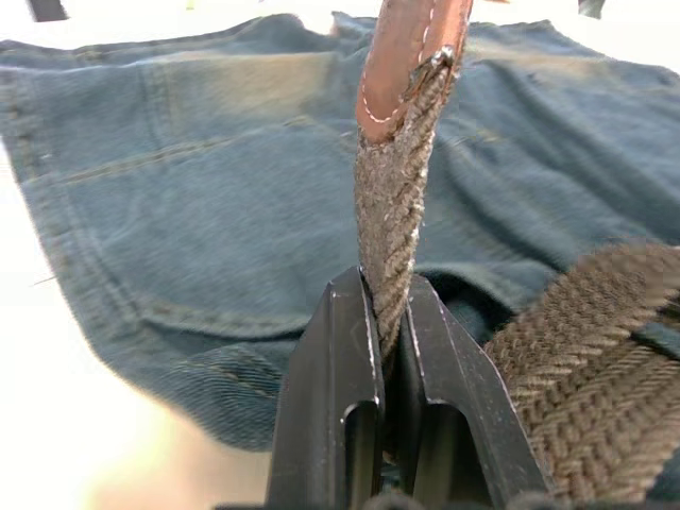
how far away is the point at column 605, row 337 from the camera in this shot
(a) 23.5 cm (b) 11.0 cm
(b)
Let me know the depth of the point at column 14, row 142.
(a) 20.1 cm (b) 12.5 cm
(a)
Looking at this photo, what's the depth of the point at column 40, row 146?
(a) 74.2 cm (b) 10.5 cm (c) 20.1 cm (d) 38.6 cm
(c)
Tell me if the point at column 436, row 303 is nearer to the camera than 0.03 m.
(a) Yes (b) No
(b)
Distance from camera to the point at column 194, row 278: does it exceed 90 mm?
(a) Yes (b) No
(a)
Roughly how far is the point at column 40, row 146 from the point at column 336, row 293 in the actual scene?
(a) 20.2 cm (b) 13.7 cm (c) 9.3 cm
(a)
